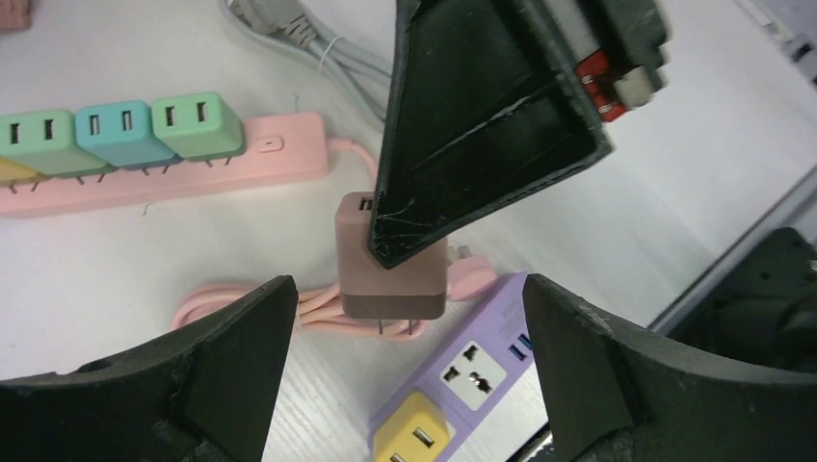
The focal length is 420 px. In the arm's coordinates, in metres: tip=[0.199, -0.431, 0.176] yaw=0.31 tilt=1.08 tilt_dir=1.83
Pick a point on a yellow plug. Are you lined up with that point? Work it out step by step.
Yellow plug: pixel (412, 438)
Going straight down, the gripper lands at: (408, 285)
Offset right in the picture: about 0.007 m
Offset up in the picture: about -0.076 m
Picture right, in the arm's axes = (cos(yaw), sin(yaw)) = (cos(0.31), sin(0.31)) = (0.952, 0.305)
Picture up, in the arm's axes = (-sin(yaw), cos(yaw)) = (-0.305, 0.952)
Move = offset right * picture right + offset up * picture up = 0.007 * (0.952, 0.305) + (-0.076) * (-0.305, 0.952) = (0.030, -0.070) m
Target = tip + move = (0.199, -0.431) + (0.030, -0.070) = (0.229, -0.501) m
Length of the move = sqrt(0.030^2 + (-0.070)^2) = 0.076 m
Lined up (within 0.02 m)? 0.076 >= 0.02, so no
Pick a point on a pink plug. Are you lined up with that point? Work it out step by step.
Pink plug: pixel (472, 274)
Going straight down, the gripper lands at: (408, 285)
Offset right in the picture: about 0.052 m
Offset up in the picture: about 0.016 m
Picture right, in the arm's axes = (cos(yaw), sin(yaw)) = (cos(0.31), sin(0.31)) = (0.952, 0.305)
Picture up, in the arm's axes = (-sin(yaw), cos(yaw)) = (-0.305, 0.952)
Move = offset right * picture right + offset up * picture up = 0.052 * (0.952, 0.305) + 0.016 * (-0.305, 0.952) = (0.045, 0.031) m
Target = tip + move = (0.199, -0.431) + (0.045, 0.031) = (0.244, -0.400) m
Length of the move = sqrt(0.045^2 + 0.031^2) = 0.055 m
Lined up (within 0.02 m)? 0.055 >= 0.02, so no
